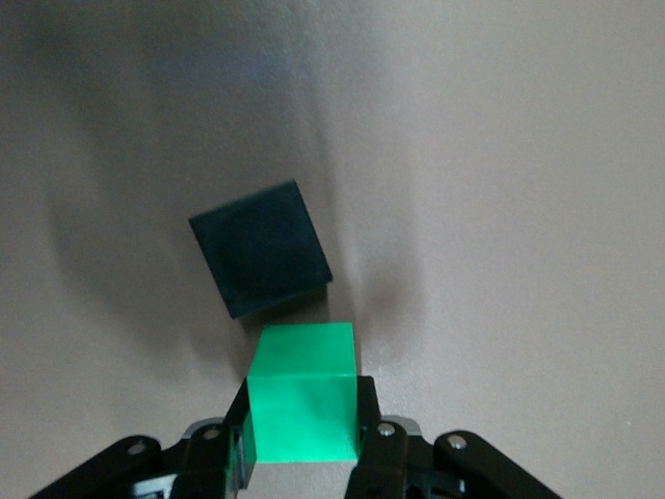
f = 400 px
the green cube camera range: 13 cm
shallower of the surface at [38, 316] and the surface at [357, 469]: the surface at [357, 469]
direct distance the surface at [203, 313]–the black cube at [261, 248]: 5 cm
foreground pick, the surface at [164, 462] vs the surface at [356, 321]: the surface at [164, 462]
